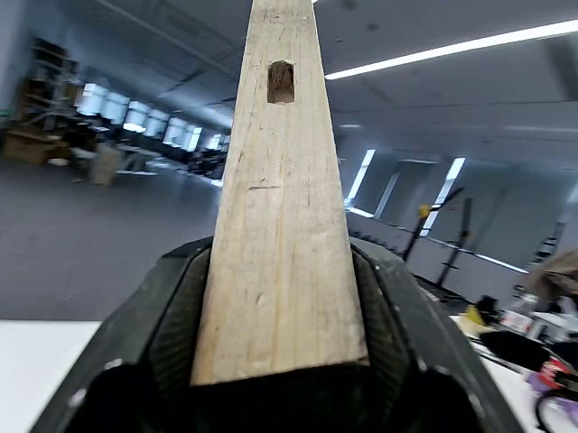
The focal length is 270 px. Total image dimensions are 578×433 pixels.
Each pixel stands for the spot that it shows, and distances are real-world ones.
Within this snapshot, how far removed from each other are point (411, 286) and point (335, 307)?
0.019m

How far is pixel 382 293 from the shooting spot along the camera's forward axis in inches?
2.40

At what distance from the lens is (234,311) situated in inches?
2.66

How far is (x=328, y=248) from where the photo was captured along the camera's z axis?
78 millimetres

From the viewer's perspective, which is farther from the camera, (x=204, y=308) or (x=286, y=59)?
(x=286, y=59)

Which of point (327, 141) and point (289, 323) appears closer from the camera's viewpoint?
point (289, 323)

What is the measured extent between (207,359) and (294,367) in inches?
0.80

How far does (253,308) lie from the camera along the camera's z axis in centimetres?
6.8

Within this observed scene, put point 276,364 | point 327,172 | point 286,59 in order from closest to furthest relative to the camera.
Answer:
point 276,364 → point 327,172 → point 286,59

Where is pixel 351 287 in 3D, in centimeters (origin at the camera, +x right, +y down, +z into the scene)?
(1.6, 1.5, 7.2)

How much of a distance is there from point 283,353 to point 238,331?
1.2cm

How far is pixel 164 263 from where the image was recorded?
2.79 inches

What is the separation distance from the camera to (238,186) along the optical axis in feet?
0.292

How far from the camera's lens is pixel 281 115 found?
10.6 centimetres

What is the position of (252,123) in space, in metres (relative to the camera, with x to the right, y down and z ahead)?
(-0.014, -0.041, 0.103)

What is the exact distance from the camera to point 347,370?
0.204 ft

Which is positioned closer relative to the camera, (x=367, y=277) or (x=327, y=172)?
(x=367, y=277)

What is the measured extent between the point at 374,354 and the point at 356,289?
16mm

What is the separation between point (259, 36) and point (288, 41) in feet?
0.050

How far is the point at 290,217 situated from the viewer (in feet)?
0.271

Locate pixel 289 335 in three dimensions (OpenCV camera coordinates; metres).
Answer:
(0.000, 0.025, 0.065)

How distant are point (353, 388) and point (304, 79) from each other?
11.2 cm

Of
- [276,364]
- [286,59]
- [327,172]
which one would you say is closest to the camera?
[276,364]
